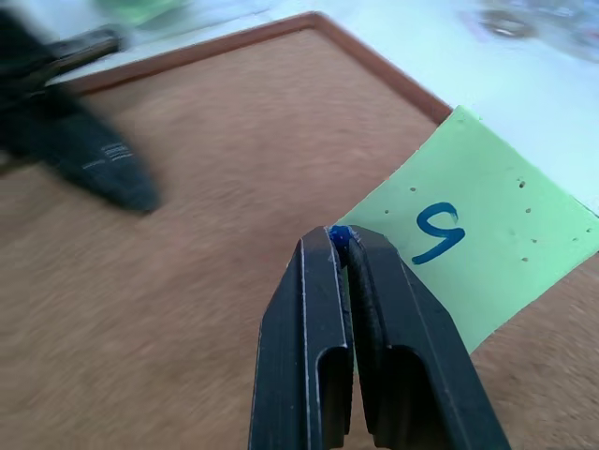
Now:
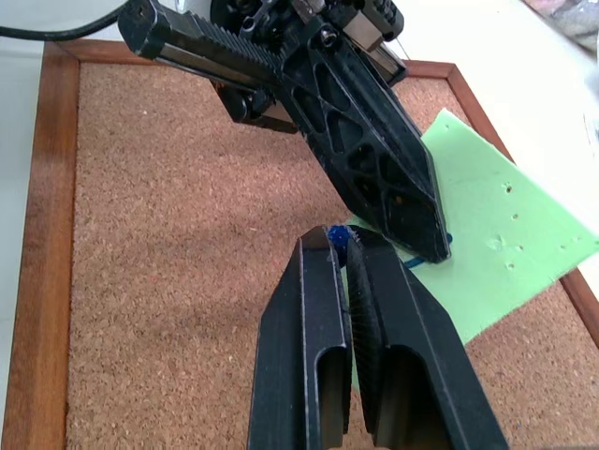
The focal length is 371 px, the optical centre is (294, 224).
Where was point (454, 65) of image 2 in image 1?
[320, 11]
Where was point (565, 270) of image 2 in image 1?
moved
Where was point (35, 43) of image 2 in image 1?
out of view
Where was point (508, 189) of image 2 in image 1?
moved
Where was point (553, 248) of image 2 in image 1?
moved
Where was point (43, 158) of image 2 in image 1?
out of view
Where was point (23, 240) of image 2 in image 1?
out of view
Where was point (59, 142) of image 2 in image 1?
out of view
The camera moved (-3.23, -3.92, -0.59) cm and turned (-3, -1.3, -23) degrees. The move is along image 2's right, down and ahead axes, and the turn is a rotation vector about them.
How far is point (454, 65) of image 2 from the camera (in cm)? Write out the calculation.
In image 1: (320, 11)
Lens distortion: small
With the camera's turn undone = (320, 11) rotated by (3, 1.3, 23) degrees = (417, 14)
Parallax in y = 14 - 65 = -51 px
Pixels from centre = 14 - 224 = -210 px
Depth = (focal length × move down - pixels from centre × move ahead) / parallax = (371 × (-3.92) - (-210) × (-0.59)) / (-51) = (-1454.32 - 123.9) / (-51) = -1578.22 / (-51) = 30.9 cm
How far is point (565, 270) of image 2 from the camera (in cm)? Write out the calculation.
In image 1: it moved, so can't triangulate
Depth ≈ 9.5 cm
